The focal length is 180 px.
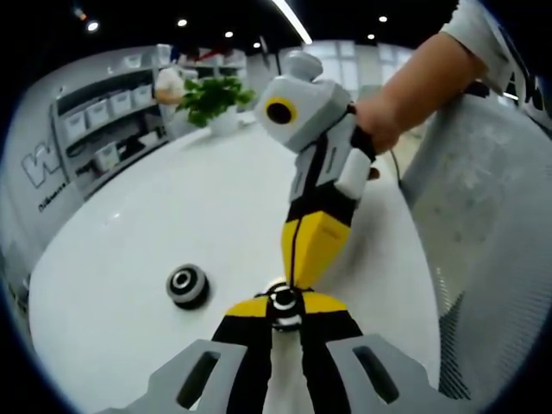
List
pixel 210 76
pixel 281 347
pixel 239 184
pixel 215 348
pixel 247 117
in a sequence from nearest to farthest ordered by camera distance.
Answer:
pixel 215 348 < pixel 281 347 < pixel 239 184 < pixel 247 117 < pixel 210 76

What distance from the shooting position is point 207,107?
63.4cm

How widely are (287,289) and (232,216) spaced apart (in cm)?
14.6

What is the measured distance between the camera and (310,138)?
0.159m

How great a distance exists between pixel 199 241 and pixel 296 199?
13.4cm

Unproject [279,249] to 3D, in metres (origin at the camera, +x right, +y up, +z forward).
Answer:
(-0.002, -0.039, 0.185)

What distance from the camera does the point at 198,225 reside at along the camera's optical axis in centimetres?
23.5

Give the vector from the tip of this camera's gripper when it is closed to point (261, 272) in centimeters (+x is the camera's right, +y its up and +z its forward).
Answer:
(-2.2, 0.1, 5.0)

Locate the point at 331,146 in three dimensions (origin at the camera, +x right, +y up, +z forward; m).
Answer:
(0.039, 0.052, 0.135)

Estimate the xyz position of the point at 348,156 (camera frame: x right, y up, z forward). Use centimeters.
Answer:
(4.5, 3.7, 11.4)

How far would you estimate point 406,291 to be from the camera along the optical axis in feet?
0.398

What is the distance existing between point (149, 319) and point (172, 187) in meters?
0.314

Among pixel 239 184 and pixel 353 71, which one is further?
pixel 353 71

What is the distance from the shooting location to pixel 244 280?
160 mm

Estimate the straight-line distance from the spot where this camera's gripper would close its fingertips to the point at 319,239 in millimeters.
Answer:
46

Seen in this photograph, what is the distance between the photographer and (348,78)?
12.114ft

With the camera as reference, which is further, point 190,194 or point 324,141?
point 190,194

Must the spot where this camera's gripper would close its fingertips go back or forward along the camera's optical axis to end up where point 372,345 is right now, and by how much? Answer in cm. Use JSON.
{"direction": "back", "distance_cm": 6.7}

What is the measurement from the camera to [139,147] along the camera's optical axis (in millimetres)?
1727

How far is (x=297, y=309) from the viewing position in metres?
0.115

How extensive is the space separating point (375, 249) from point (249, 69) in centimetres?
575.9

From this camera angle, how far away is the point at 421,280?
0.125 meters

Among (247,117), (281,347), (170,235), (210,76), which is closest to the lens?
(281,347)

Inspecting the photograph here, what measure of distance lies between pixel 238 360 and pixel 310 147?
16.8 centimetres

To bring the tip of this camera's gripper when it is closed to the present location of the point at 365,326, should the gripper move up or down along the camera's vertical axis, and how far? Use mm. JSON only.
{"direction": "down", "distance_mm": 29}

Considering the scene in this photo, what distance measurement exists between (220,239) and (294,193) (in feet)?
0.353

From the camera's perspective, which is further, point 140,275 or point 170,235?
point 170,235
